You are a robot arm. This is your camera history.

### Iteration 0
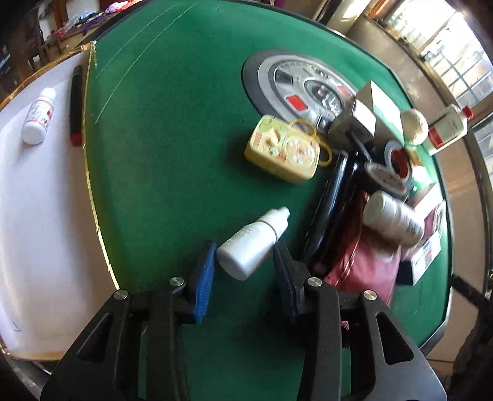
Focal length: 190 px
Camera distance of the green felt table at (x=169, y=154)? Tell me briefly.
That's 149 millimetres.
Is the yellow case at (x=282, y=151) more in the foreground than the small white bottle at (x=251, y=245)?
No
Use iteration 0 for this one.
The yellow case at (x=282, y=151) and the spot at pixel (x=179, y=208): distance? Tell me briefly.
Estimated: 94 millimetres.

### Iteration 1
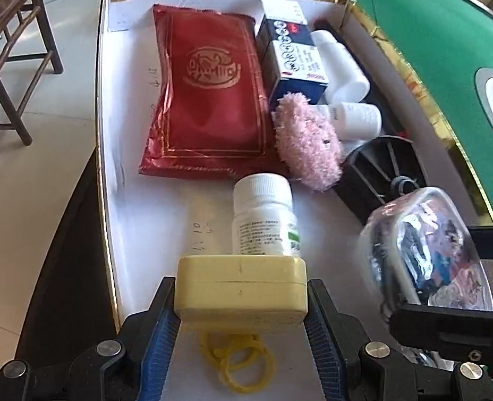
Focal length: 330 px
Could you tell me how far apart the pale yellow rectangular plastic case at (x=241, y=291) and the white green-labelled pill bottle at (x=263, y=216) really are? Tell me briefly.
roughly 56 millimetres
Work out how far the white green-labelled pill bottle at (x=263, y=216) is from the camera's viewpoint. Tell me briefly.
The camera is 151 millimetres from the white green-labelled pill bottle at (x=263, y=216).
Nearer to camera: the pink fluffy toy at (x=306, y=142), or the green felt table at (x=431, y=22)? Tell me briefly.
I'd say the pink fluffy toy.
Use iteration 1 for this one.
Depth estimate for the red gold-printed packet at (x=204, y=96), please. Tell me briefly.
Approximately 184 millimetres.
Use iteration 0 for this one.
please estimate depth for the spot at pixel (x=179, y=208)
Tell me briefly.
Somewhere near 139 millimetres.

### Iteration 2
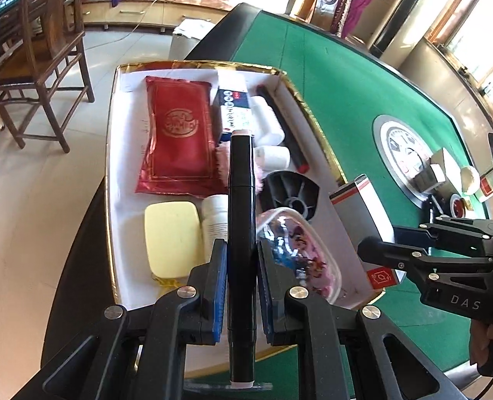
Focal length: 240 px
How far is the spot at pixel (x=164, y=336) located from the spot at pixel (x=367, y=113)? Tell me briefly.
roughly 483 millimetres
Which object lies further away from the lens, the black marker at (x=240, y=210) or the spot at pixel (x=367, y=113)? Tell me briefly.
the spot at pixel (x=367, y=113)
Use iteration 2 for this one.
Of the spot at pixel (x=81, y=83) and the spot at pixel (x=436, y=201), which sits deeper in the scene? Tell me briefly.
The spot at pixel (x=81, y=83), I'd say.
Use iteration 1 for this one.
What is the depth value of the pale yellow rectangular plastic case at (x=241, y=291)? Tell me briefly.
100 millimetres.
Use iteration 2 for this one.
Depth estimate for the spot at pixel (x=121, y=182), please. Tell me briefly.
Around 203 millimetres.
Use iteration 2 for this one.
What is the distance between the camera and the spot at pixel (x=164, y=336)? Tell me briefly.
I'd estimate 57 millimetres.
